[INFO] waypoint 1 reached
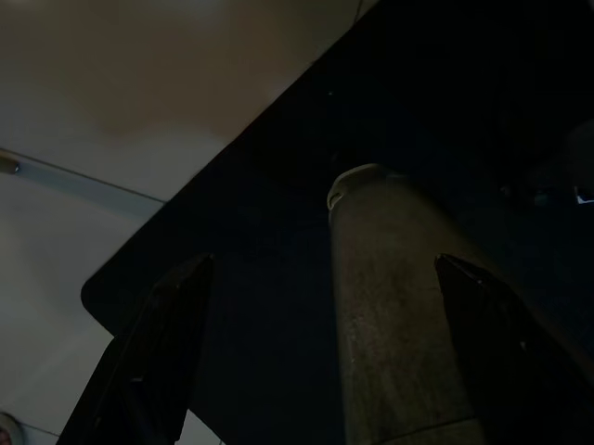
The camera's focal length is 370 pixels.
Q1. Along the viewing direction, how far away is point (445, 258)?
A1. 0.105 m

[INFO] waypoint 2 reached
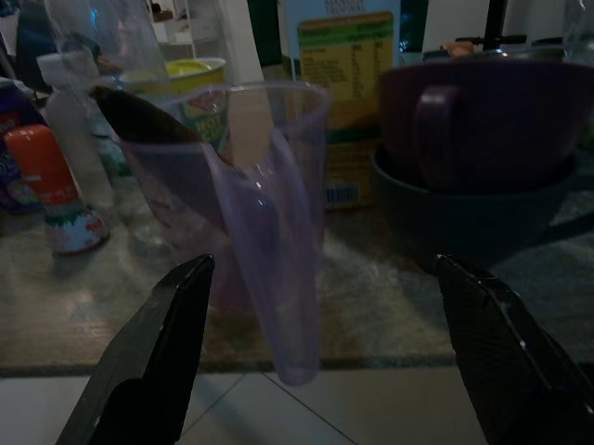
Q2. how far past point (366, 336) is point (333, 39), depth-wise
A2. 0.047 m

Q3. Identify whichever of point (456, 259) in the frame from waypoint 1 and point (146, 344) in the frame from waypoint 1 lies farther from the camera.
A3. point (456, 259) in the frame from waypoint 1

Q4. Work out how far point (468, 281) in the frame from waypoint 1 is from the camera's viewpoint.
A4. 0.091 m

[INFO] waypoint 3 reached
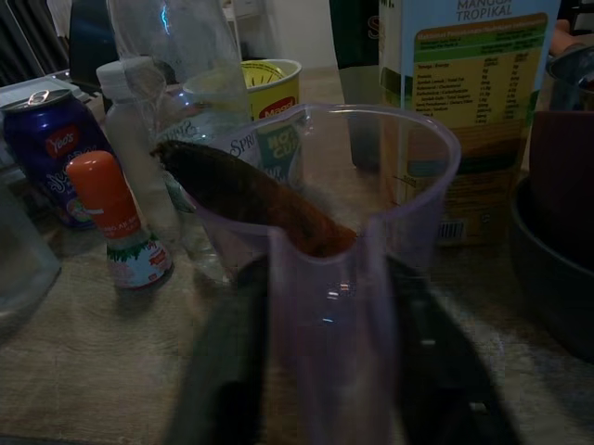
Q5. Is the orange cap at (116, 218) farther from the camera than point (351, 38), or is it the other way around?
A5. point (351, 38)

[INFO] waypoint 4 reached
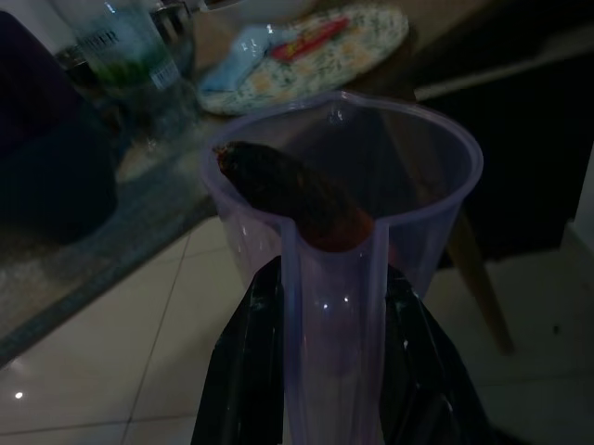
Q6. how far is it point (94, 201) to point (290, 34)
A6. 0.297 m

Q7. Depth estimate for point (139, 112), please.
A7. 0.307 m

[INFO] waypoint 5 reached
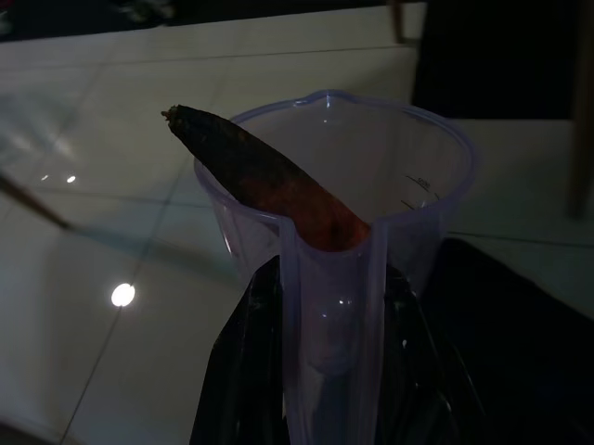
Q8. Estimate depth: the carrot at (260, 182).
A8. 0.109 m

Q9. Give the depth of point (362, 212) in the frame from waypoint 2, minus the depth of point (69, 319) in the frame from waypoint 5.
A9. -0.580 m

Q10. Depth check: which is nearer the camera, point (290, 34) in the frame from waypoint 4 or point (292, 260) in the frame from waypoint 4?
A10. point (292, 260) in the frame from waypoint 4

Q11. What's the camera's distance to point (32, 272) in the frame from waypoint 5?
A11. 0.955 m

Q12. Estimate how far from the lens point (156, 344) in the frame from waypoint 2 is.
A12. 0.069 m

